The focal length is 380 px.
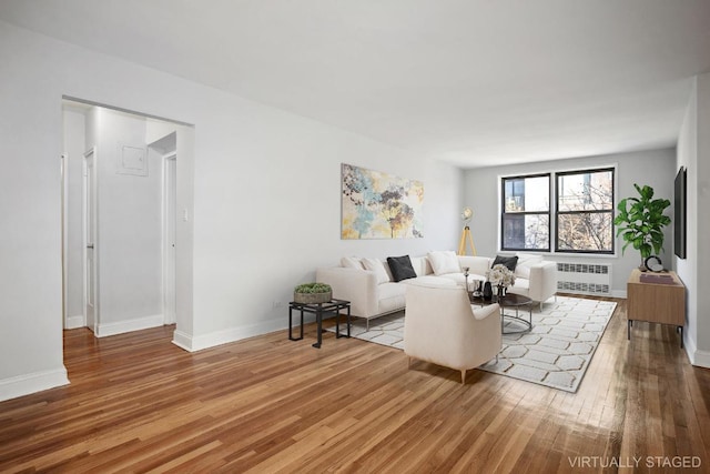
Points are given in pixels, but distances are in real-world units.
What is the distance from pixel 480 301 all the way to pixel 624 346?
4.98ft

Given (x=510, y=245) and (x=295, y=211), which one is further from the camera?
(x=510, y=245)

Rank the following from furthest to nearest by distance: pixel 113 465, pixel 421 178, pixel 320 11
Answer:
pixel 421 178, pixel 320 11, pixel 113 465

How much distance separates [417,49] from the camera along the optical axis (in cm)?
306

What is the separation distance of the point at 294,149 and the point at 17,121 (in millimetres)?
2689

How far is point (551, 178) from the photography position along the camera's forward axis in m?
7.84

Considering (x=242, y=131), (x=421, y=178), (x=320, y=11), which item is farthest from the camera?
(x=421, y=178)

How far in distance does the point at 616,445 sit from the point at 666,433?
0.42 m

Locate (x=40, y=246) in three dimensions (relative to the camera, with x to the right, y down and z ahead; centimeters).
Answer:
(-243, 8, 292)

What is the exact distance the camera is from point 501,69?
3434 mm

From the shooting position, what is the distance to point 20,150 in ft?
9.27

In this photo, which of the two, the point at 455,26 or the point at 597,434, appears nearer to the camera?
the point at 597,434

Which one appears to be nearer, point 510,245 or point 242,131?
point 242,131

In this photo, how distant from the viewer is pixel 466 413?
2.56 m

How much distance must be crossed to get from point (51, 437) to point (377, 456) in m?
1.93

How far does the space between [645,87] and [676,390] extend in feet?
9.47

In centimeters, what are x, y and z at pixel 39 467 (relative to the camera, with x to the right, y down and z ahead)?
(-164, 120, 196)

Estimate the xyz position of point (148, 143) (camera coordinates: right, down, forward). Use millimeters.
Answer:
(-2665, -1201, 4879)

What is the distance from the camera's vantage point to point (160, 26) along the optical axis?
109 inches

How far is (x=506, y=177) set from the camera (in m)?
8.44

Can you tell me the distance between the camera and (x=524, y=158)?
748 centimetres

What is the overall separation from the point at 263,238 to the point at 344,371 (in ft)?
6.32

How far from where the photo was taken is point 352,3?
2.45 metres
